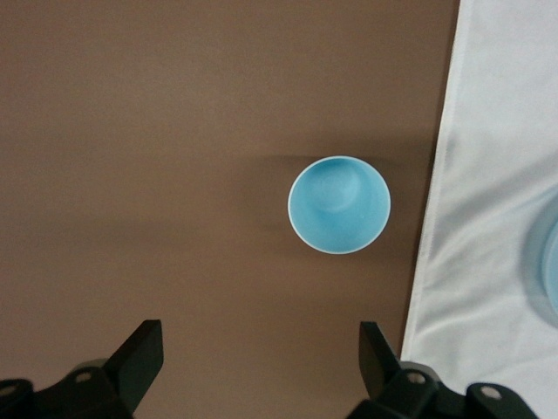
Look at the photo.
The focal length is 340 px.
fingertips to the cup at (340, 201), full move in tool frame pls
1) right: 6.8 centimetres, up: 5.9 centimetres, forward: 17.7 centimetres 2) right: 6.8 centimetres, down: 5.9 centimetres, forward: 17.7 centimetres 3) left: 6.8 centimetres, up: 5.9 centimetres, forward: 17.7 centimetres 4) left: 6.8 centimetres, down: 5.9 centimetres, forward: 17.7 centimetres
1)
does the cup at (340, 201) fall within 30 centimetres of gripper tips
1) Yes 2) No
1)
